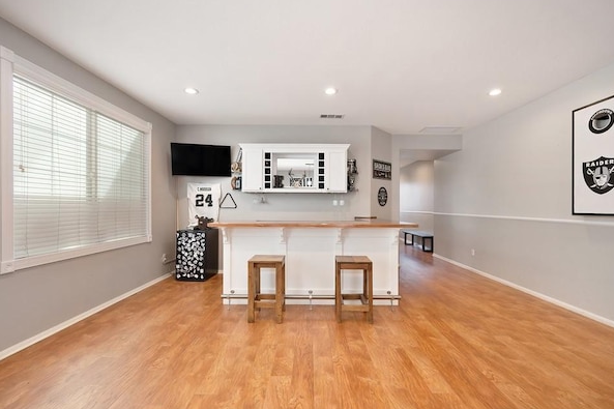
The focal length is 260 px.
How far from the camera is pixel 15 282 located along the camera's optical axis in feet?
7.17

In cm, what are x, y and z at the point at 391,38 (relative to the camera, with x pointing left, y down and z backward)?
(-75, -146, -234)

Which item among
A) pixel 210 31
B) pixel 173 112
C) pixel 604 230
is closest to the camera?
pixel 210 31

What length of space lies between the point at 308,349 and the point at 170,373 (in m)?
1.03

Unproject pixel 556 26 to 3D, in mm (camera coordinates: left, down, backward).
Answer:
(-2049, -1457, -2161)

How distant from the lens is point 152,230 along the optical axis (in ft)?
13.5

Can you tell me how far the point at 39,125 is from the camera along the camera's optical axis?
2.44 m

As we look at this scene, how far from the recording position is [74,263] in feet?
8.98

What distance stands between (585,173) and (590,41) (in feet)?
4.48

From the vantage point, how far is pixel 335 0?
1915mm

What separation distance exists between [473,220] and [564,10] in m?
3.62

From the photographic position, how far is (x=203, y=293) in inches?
144

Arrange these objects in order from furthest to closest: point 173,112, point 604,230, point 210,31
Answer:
point 173,112
point 604,230
point 210,31

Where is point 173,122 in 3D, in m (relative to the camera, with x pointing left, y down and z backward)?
(2.41, -1.47, -4.83)

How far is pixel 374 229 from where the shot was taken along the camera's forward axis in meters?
3.13

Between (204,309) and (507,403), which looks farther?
(204,309)

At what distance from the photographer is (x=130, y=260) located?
3.61 m

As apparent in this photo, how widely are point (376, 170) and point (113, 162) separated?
13.6ft

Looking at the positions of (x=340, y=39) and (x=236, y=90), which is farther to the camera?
(x=236, y=90)

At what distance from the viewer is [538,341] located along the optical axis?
2304 mm

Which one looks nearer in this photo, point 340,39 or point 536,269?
point 340,39

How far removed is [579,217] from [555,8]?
238 cm

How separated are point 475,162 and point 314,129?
311 cm
